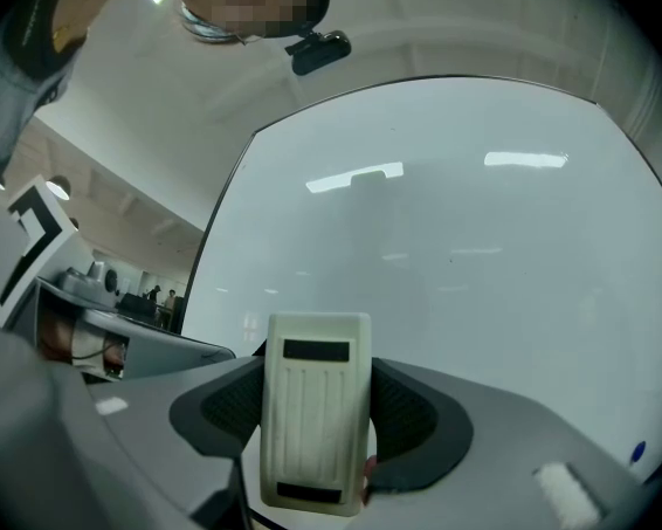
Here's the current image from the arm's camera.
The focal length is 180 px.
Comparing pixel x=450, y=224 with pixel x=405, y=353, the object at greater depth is pixel x=450, y=224.
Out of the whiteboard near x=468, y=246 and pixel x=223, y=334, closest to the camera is the whiteboard near x=468, y=246.
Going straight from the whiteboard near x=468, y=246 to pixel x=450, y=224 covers 3.3 centimeters.
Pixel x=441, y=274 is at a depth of 17.3 centimeters.
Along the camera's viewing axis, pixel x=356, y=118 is 33.1 centimeters out.
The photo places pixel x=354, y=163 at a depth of 27.7 centimeters.
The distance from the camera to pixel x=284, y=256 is 25.8 centimeters.
